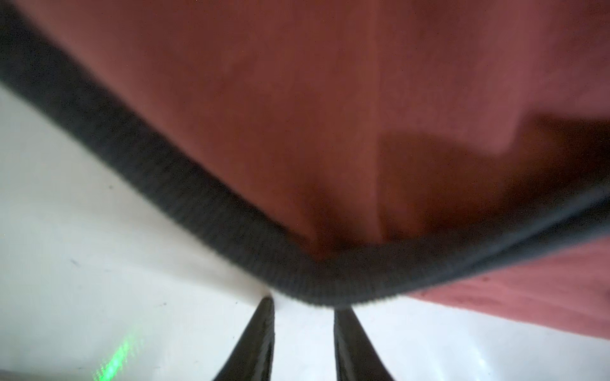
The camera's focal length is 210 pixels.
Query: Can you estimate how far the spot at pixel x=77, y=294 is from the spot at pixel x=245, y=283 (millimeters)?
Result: ~80 mm
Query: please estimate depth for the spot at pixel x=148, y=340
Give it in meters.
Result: Around 0.122 m.
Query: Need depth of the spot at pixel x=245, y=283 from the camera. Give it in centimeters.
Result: The camera is 9.0 cm from the spot at pixel x=245, y=283.
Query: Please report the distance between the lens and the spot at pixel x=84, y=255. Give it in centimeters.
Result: 8.3 cm or so.
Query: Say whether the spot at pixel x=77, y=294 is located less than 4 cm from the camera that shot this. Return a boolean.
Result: False
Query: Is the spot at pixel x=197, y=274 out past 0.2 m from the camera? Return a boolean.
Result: False
